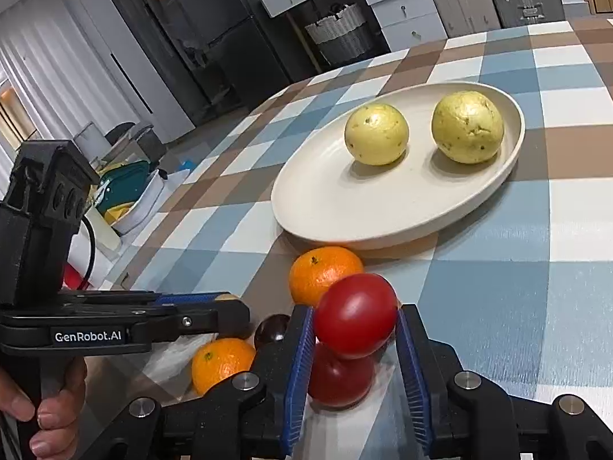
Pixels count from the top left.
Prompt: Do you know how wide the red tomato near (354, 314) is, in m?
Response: 0.026 meters

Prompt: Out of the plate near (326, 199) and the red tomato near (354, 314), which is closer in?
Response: the red tomato

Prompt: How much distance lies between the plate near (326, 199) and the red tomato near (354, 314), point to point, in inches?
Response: 6.9 inches

